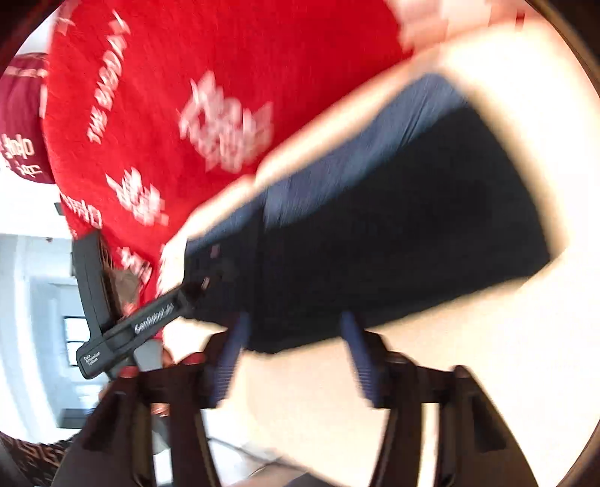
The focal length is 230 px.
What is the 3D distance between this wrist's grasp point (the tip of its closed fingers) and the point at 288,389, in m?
0.18

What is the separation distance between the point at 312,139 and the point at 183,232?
1.537ft

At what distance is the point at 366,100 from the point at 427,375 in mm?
256

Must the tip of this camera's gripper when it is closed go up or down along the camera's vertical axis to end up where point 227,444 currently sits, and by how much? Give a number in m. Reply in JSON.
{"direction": "down", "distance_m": 0.351}

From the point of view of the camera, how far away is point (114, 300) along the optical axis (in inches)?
4.50

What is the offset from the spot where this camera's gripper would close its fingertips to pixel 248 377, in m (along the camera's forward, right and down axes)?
(0.181, -0.073, 0.151)

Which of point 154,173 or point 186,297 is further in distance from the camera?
point 154,173

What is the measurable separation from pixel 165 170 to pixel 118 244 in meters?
0.74

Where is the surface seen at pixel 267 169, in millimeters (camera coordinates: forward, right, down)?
(327, -41, -127)

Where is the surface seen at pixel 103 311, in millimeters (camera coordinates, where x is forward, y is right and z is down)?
(102, -117, 35)

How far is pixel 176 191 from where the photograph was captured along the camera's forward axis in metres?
0.43

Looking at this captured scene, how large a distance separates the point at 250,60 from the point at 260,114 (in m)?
0.08

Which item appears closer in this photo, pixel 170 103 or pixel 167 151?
pixel 170 103

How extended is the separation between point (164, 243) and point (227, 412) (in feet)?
1.98

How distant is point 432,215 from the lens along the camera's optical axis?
15.0 cm

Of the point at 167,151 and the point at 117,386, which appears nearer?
the point at 117,386

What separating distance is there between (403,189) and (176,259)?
0.64 metres

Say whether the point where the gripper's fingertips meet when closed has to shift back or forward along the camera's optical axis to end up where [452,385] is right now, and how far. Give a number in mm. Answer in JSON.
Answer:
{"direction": "back", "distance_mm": 70}

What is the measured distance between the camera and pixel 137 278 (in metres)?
1.19

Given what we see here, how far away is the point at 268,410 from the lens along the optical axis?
0.27 m

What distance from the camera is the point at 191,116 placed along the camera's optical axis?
259 mm

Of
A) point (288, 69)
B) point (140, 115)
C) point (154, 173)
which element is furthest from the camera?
point (154, 173)

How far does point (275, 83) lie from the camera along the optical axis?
7.96 inches

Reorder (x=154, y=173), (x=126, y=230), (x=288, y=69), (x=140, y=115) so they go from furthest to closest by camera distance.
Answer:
1. (x=126, y=230)
2. (x=154, y=173)
3. (x=140, y=115)
4. (x=288, y=69)

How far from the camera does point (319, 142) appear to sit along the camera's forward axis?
260 millimetres

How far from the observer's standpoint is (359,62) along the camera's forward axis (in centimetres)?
16.5

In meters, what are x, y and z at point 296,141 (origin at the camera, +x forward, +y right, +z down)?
(0.283, 0.002, -0.151)
